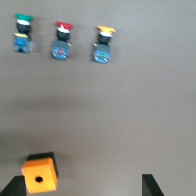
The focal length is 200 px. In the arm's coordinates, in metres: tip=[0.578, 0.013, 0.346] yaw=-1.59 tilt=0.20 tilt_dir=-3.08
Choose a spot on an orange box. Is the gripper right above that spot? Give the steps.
Orange box: pixel (40, 174)
Where the gripper would land: (88, 86)
Error right in the image ≈ -0.127 m
Error up in the image ≈ -0.212 m
Image right, in the arm's axes = (cos(yaw), sin(yaw)) = (cos(-1.59), sin(-1.59)) = (-0.019, -1.000)
Image up, in the arm's axes = (-sin(yaw), cos(yaw)) = (1.000, -0.019)
Move = error right × image right + error up × image up = -0.127 × (-0.019, -1.000) + (-0.212) × (1.000, -0.019) = (-0.210, 0.131) m
Target = tip + move = (0.578, 0.013) + (-0.210, 0.131) = (0.368, 0.144) m
Distance to move = √((-0.210)² + 0.131²) = 0.248 m
Lined up (within 0.02 m)? 0.248 ≥ 0.02, so no
